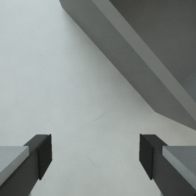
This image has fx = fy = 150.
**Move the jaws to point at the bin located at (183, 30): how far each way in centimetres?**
10.4 centimetres to the right and 11.6 centimetres up

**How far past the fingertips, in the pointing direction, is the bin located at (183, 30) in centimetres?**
6.2 centimetres

